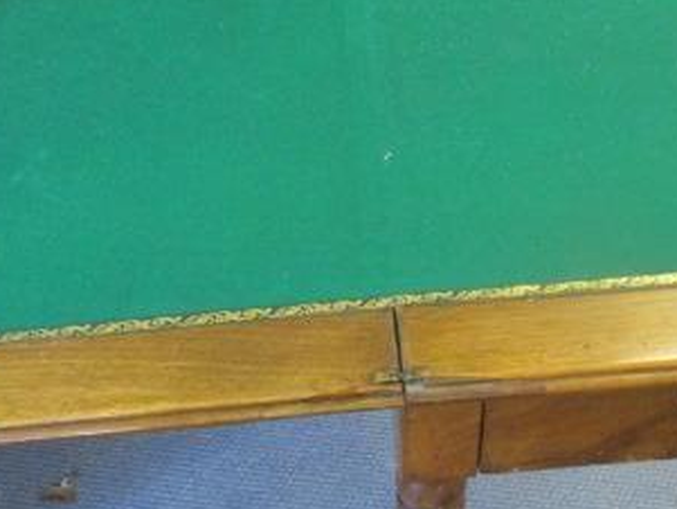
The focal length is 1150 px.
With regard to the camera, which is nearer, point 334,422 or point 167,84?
point 167,84

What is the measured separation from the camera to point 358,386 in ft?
2.54

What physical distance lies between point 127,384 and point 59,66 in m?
0.39

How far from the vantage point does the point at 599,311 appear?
2.66ft

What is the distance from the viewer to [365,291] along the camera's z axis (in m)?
0.83

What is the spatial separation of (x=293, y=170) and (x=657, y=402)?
0.34m

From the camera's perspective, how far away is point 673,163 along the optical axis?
92 centimetres

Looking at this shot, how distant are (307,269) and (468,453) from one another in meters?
0.19

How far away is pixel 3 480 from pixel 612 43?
1.16 metres

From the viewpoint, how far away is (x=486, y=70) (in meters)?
1.02

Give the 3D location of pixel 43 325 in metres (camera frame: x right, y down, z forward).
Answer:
(-0.21, 0.05, 0.83)

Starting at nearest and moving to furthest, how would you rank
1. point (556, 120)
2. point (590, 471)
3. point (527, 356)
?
point (527, 356) → point (556, 120) → point (590, 471)

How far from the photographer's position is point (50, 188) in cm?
94

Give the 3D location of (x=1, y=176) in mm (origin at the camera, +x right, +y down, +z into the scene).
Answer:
(-269, -62, 949)

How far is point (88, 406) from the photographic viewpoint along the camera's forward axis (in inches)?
30.8

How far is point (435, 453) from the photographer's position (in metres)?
0.87

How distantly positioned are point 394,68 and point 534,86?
0.12 meters

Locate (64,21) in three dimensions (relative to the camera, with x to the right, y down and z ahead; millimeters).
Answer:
(-257, -219, 1109)

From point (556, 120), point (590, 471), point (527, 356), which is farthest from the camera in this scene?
point (590, 471)

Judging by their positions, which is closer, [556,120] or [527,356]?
[527,356]

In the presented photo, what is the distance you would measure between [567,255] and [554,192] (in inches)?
2.7

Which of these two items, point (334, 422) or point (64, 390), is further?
point (334, 422)

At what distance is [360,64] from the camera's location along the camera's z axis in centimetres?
103
